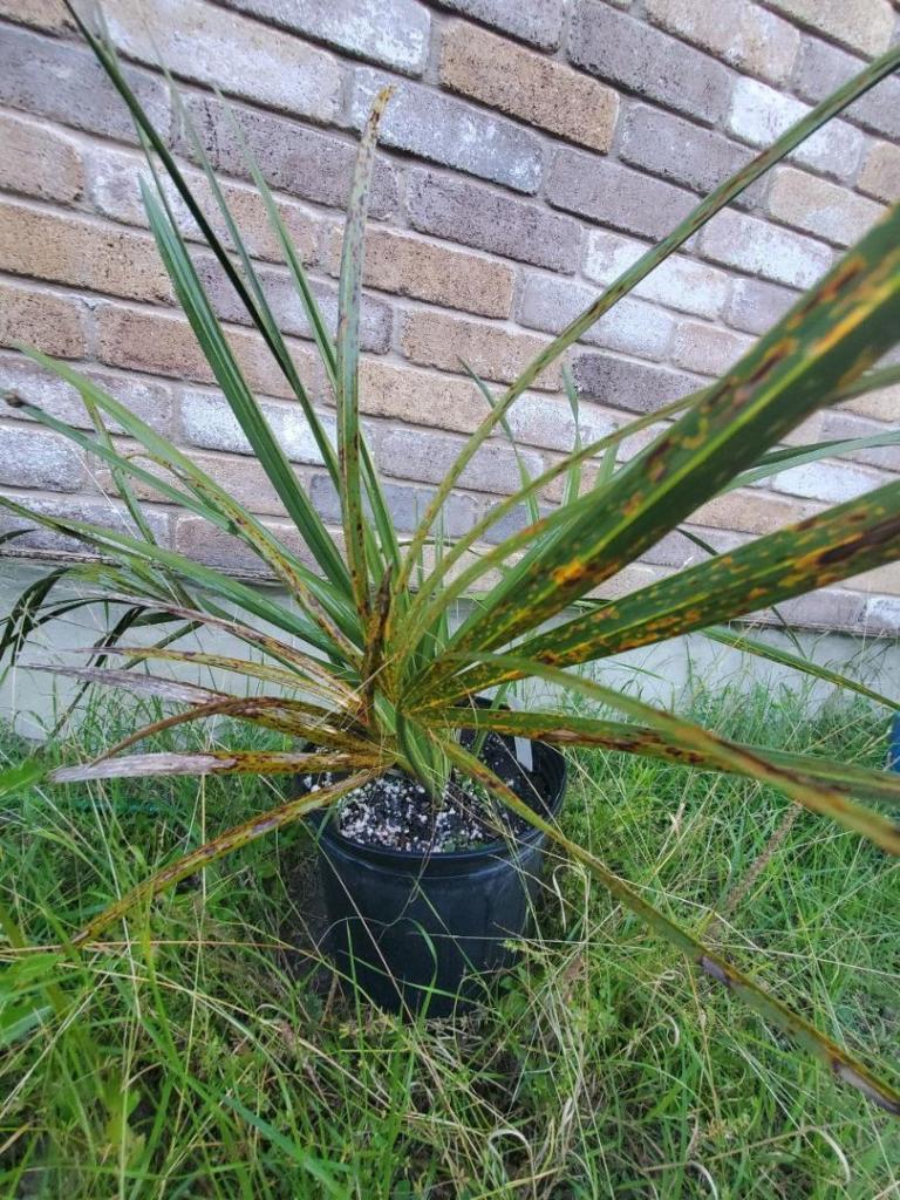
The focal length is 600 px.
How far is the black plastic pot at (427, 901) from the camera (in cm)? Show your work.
Edges: (489, 734), (489, 976)
Actual size: about 24.2 cm
Size in the image = 976 - 734 = 242 px
Depth = focal length * actual size / size in the image = 600 * 24.2 / 242 = 60.0 cm
